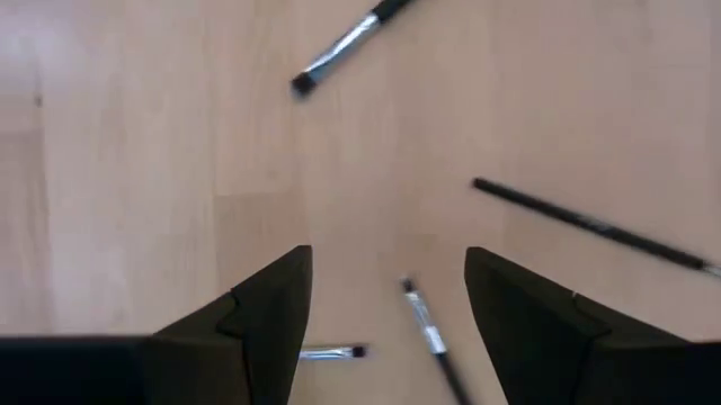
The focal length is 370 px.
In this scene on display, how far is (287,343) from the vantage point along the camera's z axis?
0.081 metres

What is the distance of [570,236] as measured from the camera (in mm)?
166

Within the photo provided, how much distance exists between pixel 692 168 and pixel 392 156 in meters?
0.132

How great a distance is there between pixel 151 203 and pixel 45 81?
89mm

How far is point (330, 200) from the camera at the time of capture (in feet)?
0.583

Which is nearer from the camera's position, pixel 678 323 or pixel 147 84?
pixel 678 323

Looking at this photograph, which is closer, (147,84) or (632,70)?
(632,70)

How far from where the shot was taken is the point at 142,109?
0.188 meters

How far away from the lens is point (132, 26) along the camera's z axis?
0.188 m

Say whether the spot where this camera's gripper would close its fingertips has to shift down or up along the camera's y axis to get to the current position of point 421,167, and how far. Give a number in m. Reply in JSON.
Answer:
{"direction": "up", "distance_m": 0.034}

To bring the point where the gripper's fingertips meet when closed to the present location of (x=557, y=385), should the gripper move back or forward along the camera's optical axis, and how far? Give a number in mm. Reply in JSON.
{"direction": "back", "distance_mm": 43}

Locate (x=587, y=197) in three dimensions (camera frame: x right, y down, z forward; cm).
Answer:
(10.4, -0.1, 16.5)

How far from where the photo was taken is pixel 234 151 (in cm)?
18.2

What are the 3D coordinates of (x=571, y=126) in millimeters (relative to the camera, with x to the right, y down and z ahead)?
(97, -33, 165)

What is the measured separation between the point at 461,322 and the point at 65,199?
214 millimetres

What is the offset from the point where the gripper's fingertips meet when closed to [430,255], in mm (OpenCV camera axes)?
(23, 8, 63)

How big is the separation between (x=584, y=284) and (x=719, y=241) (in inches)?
2.33

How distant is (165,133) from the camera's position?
0.611 ft

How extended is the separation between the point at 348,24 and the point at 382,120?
1.96 inches

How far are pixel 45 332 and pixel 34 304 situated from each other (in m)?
0.016

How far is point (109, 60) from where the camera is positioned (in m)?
0.189

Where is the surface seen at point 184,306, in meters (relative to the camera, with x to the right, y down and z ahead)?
(-0.090, 0.055, 0.187)

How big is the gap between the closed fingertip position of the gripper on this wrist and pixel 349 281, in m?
0.073

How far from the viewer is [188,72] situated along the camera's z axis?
18.5cm
